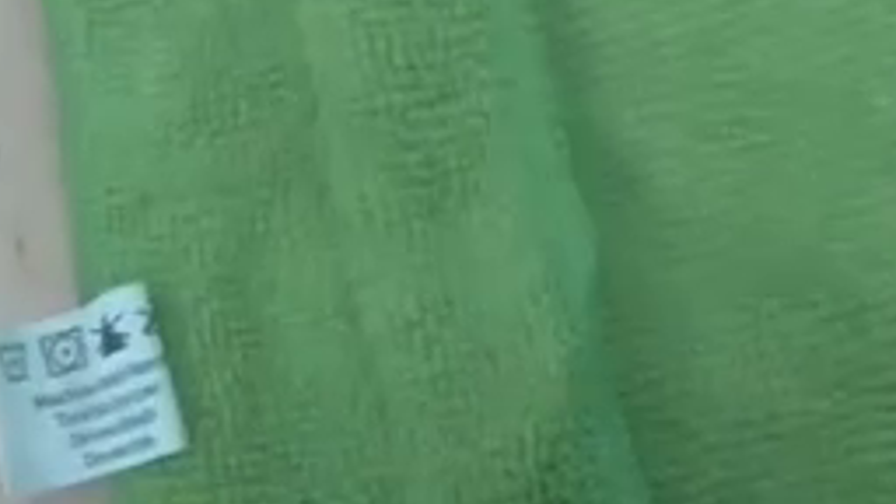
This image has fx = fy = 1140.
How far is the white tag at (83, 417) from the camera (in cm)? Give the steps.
Actual size ~ 2.1 cm
Edge pixels: (54, 318), (101, 475)
Size in pixels = sqrt((101 - 54)**2 + (475 - 318)**2) = 164 px
Depth = focal length * actual size / size in pixels = 1140 * 2.1 / 164 = 14.6 cm
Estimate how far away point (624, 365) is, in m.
0.128
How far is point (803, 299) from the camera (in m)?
0.125
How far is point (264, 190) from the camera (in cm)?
13.9
